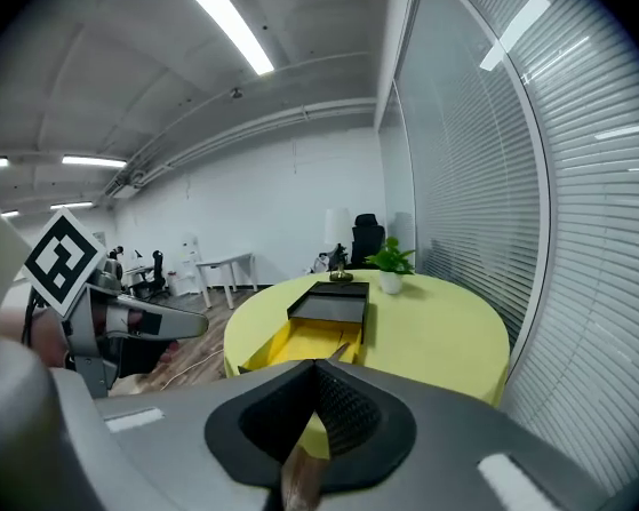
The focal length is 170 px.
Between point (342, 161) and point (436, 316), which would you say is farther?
point (342, 161)

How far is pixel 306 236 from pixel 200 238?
230.7 centimetres

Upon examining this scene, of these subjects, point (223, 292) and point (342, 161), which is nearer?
point (342, 161)

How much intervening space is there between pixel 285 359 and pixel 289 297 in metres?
0.40

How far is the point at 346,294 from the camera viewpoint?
1.767 ft

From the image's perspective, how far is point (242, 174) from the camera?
113.98 inches

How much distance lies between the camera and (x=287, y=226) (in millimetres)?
2908

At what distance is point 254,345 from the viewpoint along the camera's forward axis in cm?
41.3

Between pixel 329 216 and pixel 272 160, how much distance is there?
2563 mm

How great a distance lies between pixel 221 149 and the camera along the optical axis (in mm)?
2883

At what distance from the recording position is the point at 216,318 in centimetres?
205.5

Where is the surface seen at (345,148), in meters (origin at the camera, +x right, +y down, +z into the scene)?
(0.425, -1.744, 2.571)

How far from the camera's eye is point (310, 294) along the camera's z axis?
57.3 cm

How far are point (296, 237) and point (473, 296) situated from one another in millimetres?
2609

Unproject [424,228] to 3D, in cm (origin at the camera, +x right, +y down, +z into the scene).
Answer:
(78.8, -21.5, 118.7)

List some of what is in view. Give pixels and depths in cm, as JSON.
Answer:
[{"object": "box", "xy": [305, 336], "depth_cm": 43.1}]

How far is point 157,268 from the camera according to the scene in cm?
284.6

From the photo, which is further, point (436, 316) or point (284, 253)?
point (284, 253)
